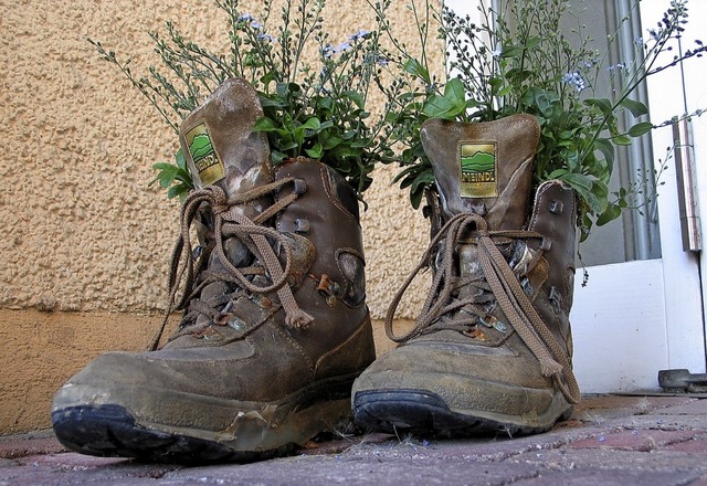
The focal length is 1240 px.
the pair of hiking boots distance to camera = 83.3 centimeters
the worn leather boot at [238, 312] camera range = 79.5 centimeters
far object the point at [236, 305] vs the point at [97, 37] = The point at [97, 37]
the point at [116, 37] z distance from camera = 108.6 centimeters
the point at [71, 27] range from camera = 105.4 centimeters
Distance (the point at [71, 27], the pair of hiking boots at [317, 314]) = 38.6 centimeters
